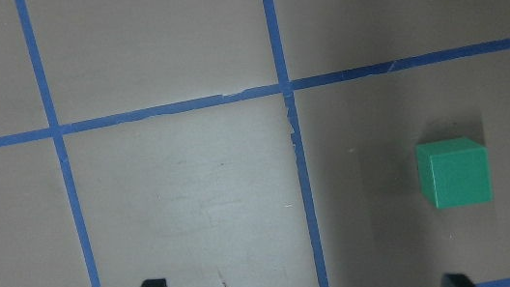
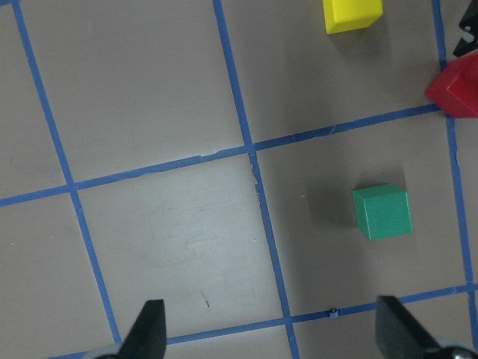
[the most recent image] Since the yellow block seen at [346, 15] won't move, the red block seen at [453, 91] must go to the left in the image to meet it.
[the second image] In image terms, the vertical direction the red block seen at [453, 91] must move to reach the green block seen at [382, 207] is down.
